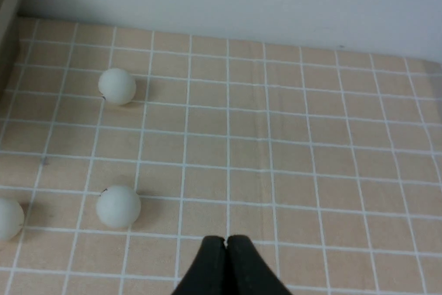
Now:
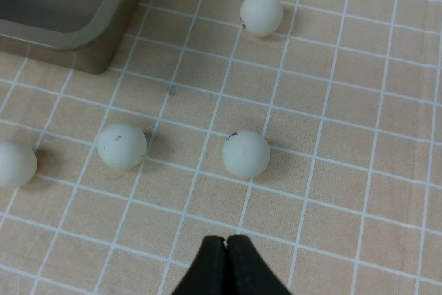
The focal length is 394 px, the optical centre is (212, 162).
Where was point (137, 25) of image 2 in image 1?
[5, 108]
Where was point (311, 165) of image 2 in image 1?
[180, 207]
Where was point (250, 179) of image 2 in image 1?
[128, 229]
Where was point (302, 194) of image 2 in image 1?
[176, 233]
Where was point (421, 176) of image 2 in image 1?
[268, 199]
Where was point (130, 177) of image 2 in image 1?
[12, 248]
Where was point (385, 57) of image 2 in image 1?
[226, 108]
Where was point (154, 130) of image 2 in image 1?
[31, 200]
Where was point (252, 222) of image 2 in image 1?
[134, 267]
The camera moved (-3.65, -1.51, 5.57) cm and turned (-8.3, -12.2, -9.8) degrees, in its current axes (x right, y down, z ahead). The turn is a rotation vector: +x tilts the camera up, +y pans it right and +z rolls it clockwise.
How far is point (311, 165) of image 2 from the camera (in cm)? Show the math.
Same point in image 1: (180, 207)
Lens distortion: small
Corrected for the turn = (180, 207) rotated by (8.3, 12.2, 9.8) degrees = (262, 151)
Shift in x = 262 - 311 = -49 px
Pixels from centre = 262 - 212 = 50 px
Depth = (focal length * move right - pixels from centre * move ahead) / shift = (394 * (-3.65) - 50 * 5.57) / (-49) = (-1438.1 - 278.5) / (-49) = -1716.6 / (-49) = 35.0 cm
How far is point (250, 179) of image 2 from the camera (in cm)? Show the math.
Same point in image 1: (128, 229)
Lens distortion: small
Corrected for the turn = (128, 229) rotated by (8.3, 12.2, 9.8) degrees = (208, 163)
Shift in x = 208 - 250 = -42 px
Pixels from centre = 208 - 212 = -4 px
Depth = (focal length * move right - pixels from centre * move ahead) / shift = (394 * (-3.65) - (-4) * 5.57) / (-42) = (-1438.1 - (-22.28)) / (-42) = -1415.82 / (-42) = 33.7 cm
